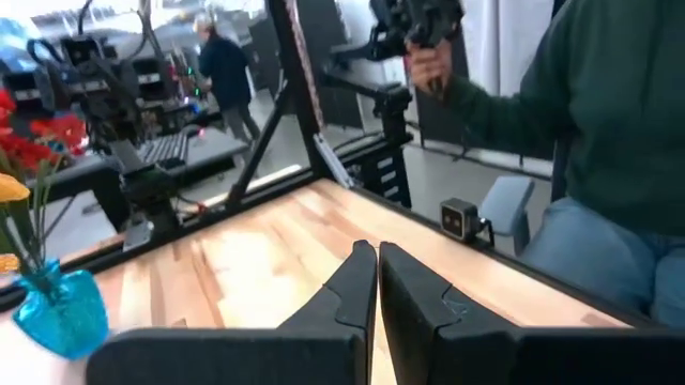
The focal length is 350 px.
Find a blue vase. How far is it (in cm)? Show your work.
Pixel: (60, 316)
Opposite edges: (39, 273), (85, 355)
Size in the image = sqrt((85 - 39)^2 + (355 - 273)^2) = 94 px
Real size ≈ 12.2 cm
Depth = focal length * real size / size in the image = 350 * 12.2 / 94 = 45.4 cm
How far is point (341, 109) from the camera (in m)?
4.537
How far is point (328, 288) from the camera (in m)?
0.073
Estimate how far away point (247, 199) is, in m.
0.775
